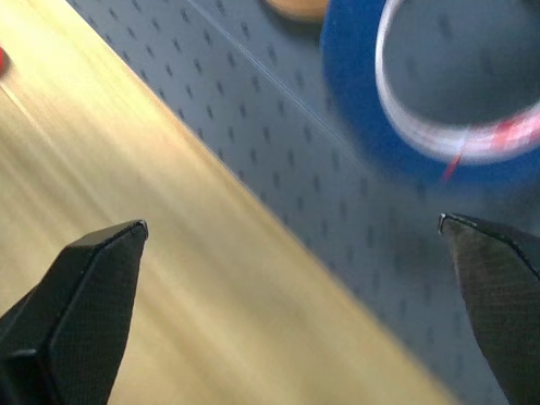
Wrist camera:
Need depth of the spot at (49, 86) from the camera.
0.313 metres
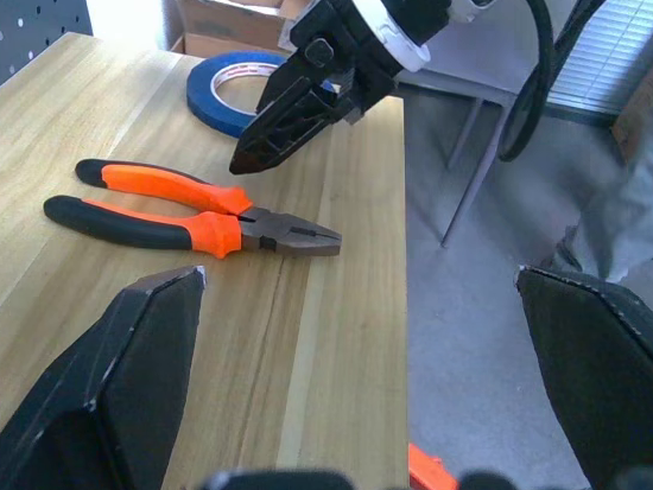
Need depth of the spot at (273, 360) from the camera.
0.210 metres
